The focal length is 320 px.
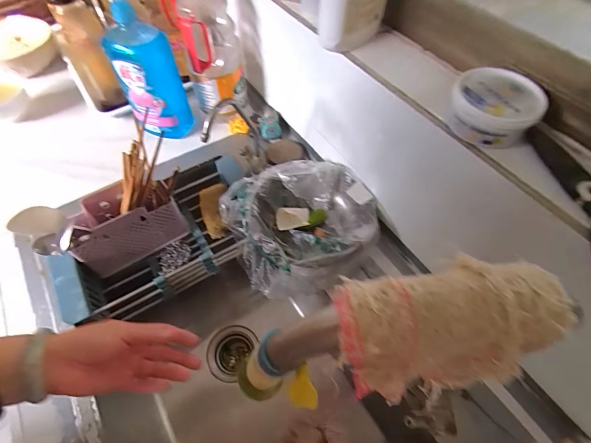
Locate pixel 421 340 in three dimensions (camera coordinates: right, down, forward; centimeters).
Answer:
(5.7, 5.4, 14.4)

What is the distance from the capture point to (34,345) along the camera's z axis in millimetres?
314

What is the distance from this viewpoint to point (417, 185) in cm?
53.5

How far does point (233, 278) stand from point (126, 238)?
386 mm

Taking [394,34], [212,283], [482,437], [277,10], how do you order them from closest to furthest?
[482,437]
[394,34]
[277,10]
[212,283]

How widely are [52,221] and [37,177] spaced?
8.86 inches

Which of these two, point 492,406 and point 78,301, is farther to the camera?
point 78,301

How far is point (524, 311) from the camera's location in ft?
0.453

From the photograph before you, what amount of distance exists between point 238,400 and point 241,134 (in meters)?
0.603

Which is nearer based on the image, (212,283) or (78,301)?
(78,301)

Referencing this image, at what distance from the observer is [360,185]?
0.561 m

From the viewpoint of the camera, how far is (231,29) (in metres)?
0.620

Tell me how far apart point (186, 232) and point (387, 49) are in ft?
1.620

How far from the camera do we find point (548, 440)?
16.38 inches

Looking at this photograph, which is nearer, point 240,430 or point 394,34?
point 394,34

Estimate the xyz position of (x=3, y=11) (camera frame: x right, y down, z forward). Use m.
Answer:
(-0.797, -0.575, 0.869)

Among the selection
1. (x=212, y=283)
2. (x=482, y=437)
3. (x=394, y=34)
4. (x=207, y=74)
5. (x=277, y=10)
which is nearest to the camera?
(x=482, y=437)

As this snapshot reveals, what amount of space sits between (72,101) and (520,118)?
91.1 cm

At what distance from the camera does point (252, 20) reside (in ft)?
2.058

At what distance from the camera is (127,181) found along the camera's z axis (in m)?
0.488

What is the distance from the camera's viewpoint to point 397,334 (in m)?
0.141

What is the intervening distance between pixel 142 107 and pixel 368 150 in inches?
18.03

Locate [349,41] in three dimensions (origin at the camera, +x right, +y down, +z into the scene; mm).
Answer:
(78, -258, 454)
